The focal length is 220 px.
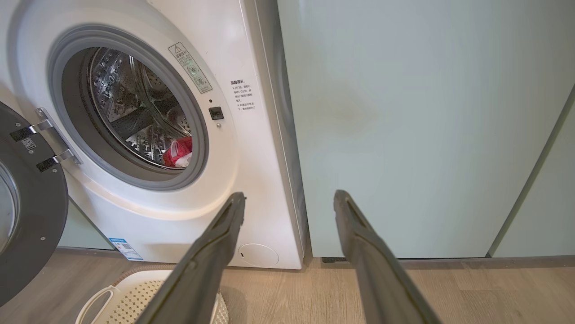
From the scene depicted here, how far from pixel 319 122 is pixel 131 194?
1.658ft

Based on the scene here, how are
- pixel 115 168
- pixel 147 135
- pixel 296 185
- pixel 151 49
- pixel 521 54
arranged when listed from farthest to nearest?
pixel 147 135, pixel 115 168, pixel 296 185, pixel 151 49, pixel 521 54

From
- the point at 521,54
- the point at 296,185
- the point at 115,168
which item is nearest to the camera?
the point at 521,54

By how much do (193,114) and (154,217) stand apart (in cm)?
33.0

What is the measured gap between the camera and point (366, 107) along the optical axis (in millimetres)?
337

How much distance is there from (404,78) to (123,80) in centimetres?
75.7

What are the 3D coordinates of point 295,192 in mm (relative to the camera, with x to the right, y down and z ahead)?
(17, 61, 457)

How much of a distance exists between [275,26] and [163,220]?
20.66 inches

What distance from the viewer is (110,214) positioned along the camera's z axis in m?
0.579

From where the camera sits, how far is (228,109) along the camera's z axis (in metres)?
0.379

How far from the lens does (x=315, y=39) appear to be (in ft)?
0.961

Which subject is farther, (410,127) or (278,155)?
(278,155)

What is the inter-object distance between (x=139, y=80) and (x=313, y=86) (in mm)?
658

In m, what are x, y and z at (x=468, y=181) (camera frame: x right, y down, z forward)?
(0.334, 0.031, 0.393)

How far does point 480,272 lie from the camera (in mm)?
558

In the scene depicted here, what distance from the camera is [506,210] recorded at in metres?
0.421

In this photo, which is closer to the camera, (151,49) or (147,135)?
(151,49)

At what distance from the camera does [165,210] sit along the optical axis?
55.6 centimetres

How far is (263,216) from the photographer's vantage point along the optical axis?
49.8 centimetres

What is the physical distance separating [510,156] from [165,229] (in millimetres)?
768

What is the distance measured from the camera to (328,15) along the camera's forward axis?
27.5 cm

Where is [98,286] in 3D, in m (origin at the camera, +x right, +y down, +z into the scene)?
(-0.623, 0.400, 0.684)

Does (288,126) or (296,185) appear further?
(296,185)
